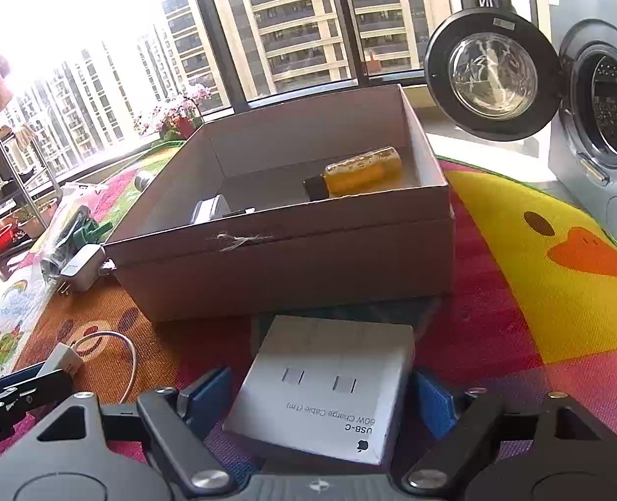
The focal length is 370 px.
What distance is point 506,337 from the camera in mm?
166

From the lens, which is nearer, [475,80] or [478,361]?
[478,361]

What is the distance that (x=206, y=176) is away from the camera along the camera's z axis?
0.35 m

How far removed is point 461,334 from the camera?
175 mm

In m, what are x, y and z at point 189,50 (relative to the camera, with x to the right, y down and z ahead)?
(-0.673, -1.143, 1.785)

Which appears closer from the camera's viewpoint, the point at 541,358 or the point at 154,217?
the point at 541,358

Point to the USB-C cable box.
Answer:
[329, 385]

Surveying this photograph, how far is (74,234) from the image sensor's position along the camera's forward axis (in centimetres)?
34.1

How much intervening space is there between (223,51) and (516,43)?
144.8cm

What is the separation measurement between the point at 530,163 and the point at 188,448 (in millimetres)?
1605

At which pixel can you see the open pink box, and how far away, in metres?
[294,257], 0.185 metres

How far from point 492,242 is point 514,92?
48.21 inches

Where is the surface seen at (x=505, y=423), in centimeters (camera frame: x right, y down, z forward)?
(4.8, 4.1, 7.4)

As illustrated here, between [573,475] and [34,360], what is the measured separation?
1.164 feet

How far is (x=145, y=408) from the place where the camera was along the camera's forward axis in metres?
0.08

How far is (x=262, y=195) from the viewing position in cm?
33.5

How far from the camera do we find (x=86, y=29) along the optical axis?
1646 mm

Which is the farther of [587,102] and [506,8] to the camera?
[506,8]

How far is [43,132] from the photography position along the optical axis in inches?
80.85
